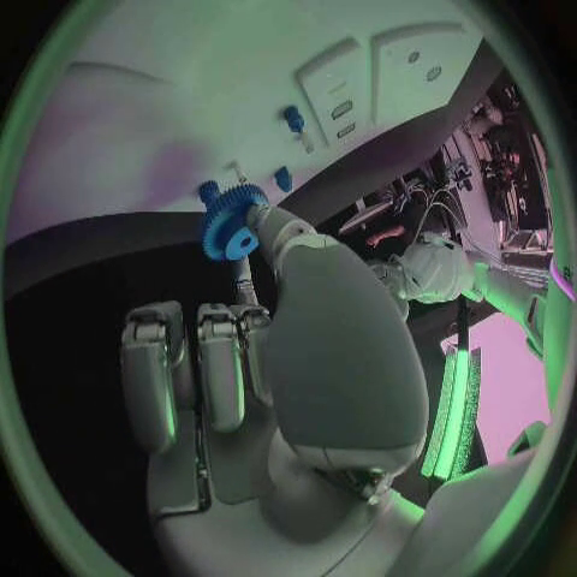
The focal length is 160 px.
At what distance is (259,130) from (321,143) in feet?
0.306

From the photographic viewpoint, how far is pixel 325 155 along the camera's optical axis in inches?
7.89

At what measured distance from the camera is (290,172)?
21.1 cm

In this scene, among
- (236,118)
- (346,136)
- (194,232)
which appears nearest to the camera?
(236,118)

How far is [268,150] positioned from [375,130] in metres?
0.160

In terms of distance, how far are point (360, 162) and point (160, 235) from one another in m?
0.363

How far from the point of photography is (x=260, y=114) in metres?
0.103

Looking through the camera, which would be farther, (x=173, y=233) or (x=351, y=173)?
(x=351, y=173)

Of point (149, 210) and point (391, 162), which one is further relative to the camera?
point (391, 162)

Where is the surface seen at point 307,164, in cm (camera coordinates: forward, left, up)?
(20.6, -3.3, 14.3)

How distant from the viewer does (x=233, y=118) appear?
0.313 feet

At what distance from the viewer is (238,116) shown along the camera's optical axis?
9.5 centimetres

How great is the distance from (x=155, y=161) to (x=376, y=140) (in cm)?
29.9

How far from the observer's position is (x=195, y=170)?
12.2 cm

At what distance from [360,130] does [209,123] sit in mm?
177

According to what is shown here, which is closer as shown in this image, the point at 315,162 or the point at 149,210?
the point at 149,210

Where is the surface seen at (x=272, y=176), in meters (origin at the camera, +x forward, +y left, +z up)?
(0.198, 0.016, 0.121)

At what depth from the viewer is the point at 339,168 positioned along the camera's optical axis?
26.1 cm

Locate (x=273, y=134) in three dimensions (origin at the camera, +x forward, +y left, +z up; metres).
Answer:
(0.130, 0.010, 0.120)

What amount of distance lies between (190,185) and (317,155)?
16.8 cm

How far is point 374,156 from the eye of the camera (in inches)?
9.99

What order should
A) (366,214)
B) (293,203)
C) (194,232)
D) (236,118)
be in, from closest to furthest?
(236,118)
(194,232)
(293,203)
(366,214)

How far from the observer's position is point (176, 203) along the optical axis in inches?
5.70
